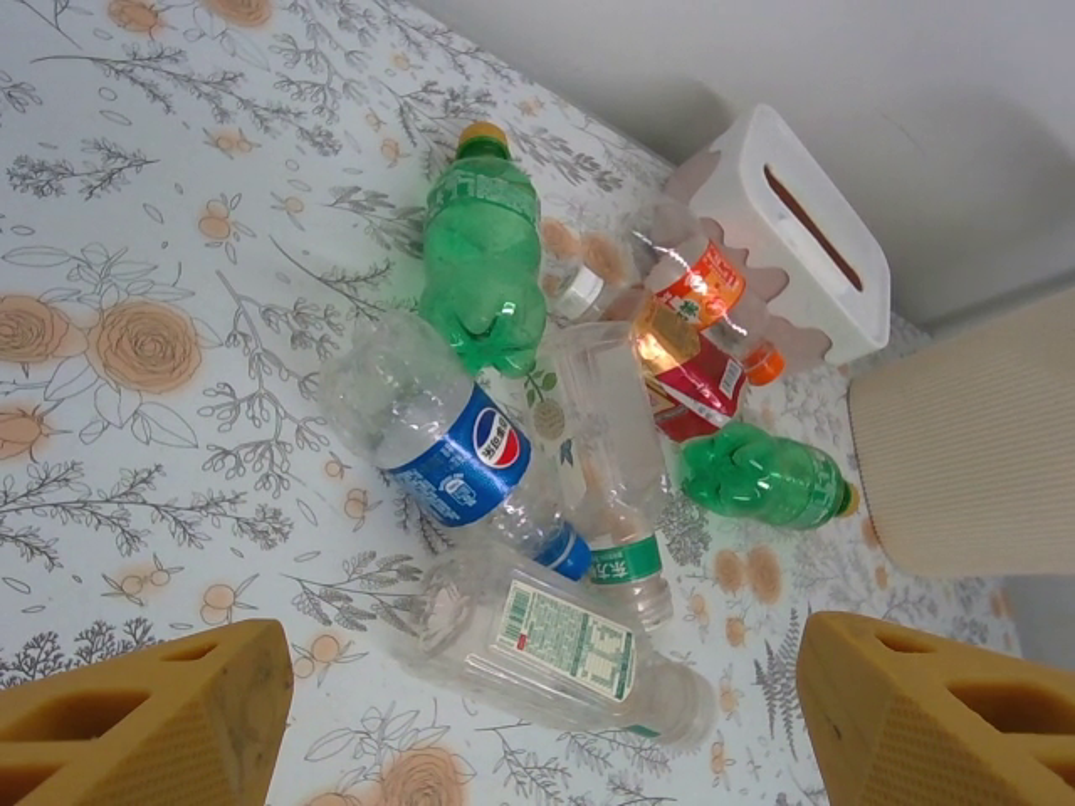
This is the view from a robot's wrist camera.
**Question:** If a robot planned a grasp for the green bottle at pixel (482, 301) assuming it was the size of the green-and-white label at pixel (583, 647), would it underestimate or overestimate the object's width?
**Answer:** underestimate

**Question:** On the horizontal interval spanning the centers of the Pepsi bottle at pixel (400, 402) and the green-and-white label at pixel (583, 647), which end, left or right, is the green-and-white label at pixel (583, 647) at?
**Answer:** right

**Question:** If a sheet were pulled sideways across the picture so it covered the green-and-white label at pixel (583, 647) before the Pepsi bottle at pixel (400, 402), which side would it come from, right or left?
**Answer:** right

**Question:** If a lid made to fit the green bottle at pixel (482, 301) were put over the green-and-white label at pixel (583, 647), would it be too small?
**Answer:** no

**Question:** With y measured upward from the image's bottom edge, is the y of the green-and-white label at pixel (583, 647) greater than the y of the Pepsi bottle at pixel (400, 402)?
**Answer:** no

